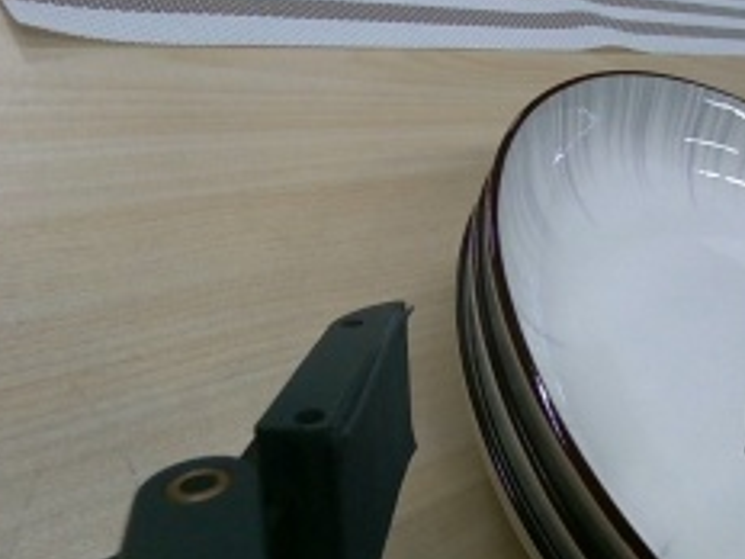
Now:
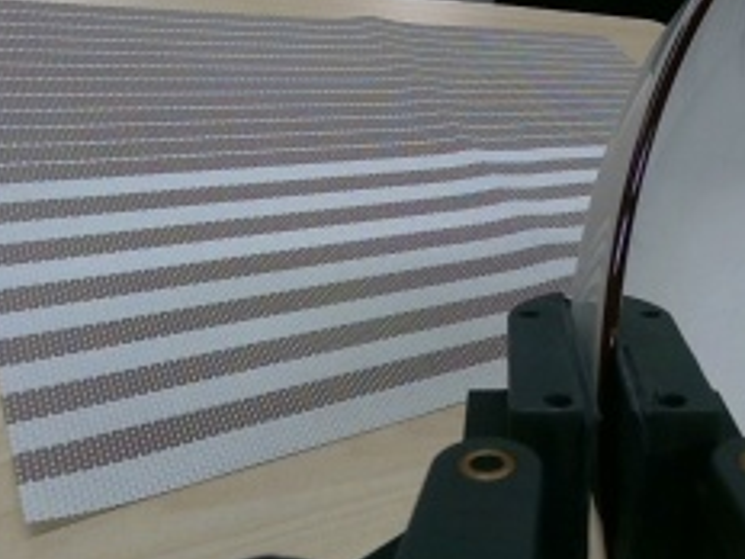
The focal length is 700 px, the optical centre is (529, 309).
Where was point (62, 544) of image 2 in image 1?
[60, 59]
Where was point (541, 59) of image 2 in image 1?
out of view
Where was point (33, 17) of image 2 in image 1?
out of view
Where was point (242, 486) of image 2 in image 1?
[247, 59]
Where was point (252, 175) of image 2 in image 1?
out of view
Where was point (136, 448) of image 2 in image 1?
[128, 4]
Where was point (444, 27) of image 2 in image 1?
out of view
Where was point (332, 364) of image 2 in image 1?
out of view
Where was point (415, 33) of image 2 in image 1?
out of view
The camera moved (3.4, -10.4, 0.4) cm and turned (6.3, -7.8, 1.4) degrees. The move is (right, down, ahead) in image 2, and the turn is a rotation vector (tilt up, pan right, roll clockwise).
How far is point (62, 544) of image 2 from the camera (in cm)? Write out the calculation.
Same point in image 1: (60, 59)
Lens distortion: small
Without the rotation = (60, 59) rotated by (-6.3, 7.8, -1.4) degrees = (194, 167)
Parallax in y = 167 - 544 = -377 px
Pixels from centre = 167 - 309 = -142 px
Depth = (focal length · move down - pixels from centre · move ahead) / parallax = (700 · (-10.4) - (-142) · 0.4) / (-377) = (-7280 - (-56.8)) / (-377) = -7223.2 / (-377) = 19.2 cm
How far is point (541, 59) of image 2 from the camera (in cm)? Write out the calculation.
Same point in image 1: out of view, so can't triangulate
Depth ≈ 51.6 cm
